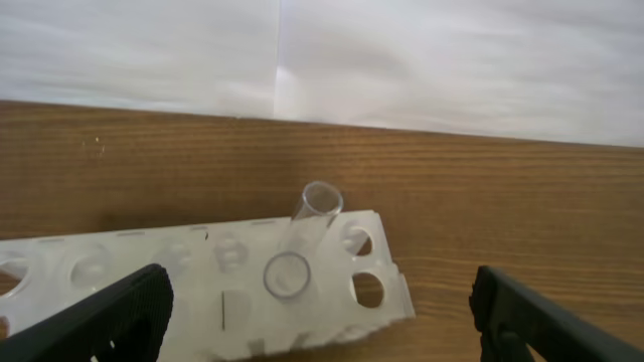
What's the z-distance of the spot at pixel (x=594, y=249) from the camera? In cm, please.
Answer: 29.2 cm.
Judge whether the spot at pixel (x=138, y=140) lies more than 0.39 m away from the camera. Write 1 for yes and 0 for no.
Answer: 0
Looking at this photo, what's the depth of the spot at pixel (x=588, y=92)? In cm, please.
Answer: I'd estimate 30.3 cm.
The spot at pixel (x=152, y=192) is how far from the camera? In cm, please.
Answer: It's 26.0 cm away.
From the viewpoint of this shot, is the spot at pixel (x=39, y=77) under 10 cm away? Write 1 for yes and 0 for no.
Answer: 0
